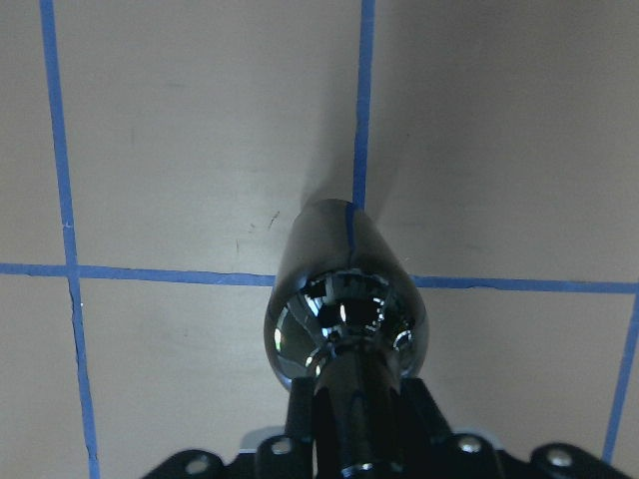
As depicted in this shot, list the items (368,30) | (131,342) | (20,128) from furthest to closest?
(131,342) → (20,128) → (368,30)

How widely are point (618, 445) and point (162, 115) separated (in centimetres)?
49.5

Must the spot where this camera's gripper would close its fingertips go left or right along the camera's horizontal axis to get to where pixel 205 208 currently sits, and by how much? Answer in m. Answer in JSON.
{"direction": "left", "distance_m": 0.109}

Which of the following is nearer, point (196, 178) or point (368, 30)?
point (368, 30)

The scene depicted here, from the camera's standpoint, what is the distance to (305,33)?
34.3 cm

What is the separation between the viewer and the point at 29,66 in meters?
0.353

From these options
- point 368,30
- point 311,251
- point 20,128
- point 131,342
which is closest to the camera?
point 311,251

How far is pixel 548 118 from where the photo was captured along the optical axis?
0.355 m

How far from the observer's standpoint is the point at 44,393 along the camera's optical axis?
0.422 meters

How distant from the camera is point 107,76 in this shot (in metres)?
0.354

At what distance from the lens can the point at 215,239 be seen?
383 mm

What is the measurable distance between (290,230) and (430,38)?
182 mm

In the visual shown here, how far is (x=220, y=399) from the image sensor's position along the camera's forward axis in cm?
41.9

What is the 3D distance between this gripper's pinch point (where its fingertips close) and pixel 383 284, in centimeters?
5.1

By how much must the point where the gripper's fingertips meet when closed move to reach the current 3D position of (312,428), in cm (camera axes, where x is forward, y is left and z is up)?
(-3.4, 1.5, 0.7)

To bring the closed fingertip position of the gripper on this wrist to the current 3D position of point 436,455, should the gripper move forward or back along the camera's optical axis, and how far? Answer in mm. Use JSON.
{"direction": "back", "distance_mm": 46}

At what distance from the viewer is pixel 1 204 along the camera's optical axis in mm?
380

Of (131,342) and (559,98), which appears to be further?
(131,342)

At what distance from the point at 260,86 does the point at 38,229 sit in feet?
0.722

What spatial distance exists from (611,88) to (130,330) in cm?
43.8

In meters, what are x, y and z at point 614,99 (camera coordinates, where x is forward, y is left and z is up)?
(0.351, -0.222, 0.106)

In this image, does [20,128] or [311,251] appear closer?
[311,251]

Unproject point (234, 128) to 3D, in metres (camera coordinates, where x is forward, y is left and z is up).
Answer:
(0.361, 0.070, 0.086)

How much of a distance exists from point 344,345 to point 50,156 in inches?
12.67

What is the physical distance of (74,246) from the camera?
1.271ft

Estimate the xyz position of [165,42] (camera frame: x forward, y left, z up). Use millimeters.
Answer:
(347, 119, 148)

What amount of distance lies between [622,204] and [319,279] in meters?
0.305
